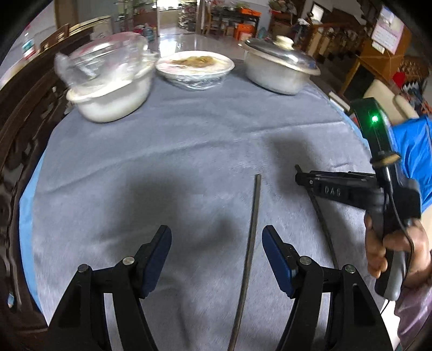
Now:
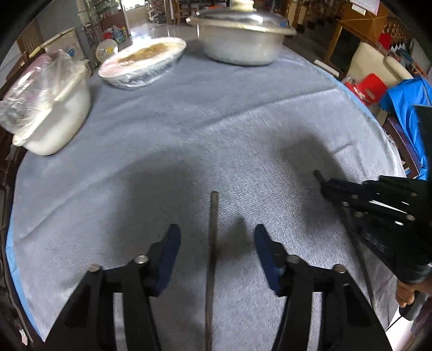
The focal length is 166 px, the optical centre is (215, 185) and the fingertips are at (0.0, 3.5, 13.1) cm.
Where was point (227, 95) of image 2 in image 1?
[264, 113]
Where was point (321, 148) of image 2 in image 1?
[325, 162]
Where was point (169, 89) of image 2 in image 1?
[221, 98]
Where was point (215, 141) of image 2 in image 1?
[257, 143]
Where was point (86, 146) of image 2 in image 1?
[145, 123]
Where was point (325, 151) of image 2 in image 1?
[327, 165]
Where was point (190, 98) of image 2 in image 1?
[238, 109]
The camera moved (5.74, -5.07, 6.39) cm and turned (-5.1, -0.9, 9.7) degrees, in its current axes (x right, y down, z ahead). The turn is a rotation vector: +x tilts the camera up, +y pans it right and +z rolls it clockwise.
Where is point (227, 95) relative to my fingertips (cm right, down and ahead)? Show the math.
Same point in image 1: (264, 113)
Lens distortion: too large to triangulate
Depth by eye ≈ 21.8 cm
Right of the camera ≈ 1.7 cm
Down from the camera ≈ -13.2 cm
From the fingertips = (right, down, depth) - fingertips = (1.7, -13.2, 21.8) - (0.0, 3.5, 13.1) = (1.7, -16.7, 8.7) cm
If I closed now, would that point be between the fingertips? no
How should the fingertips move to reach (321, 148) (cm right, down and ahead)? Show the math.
Same point in image 1: (325, 162)
Lens distortion: too large to triangulate
Depth by eye ≈ 18.6 cm
Right of the camera ≈ 14.2 cm
Down from the camera ≈ -5.0 cm
From the fingertips = (right, down, depth) - fingertips = (14.2, -5.0, 18.6) - (0.0, 3.5, 13.1) = (14.2, -8.5, 5.5) cm
If I closed now, would that point be between the fingertips? no
